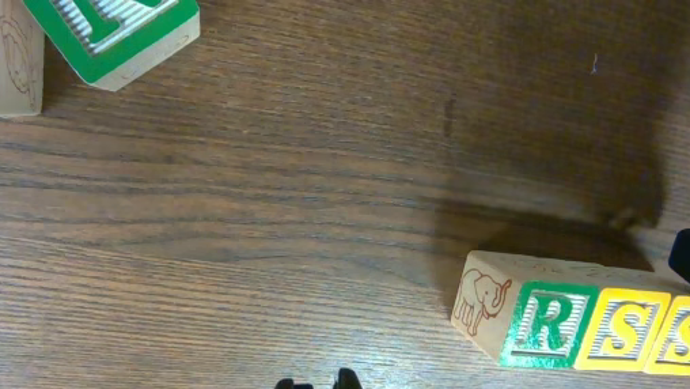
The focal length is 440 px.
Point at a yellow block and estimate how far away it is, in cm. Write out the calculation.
Position in the image: (628, 314)
Opposite edges: (609, 369), (638, 290)
Apparent size = sqrt((638 - 609)^2 + (369 - 290)^2) = 84 px
Physical size: about 2.9 cm
Depth = focal length * physical size / apparent size = 440 * 2.9 / 84 = 15.2 cm
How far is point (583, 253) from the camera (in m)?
0.17
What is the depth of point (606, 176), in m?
0.17
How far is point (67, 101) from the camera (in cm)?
12.2
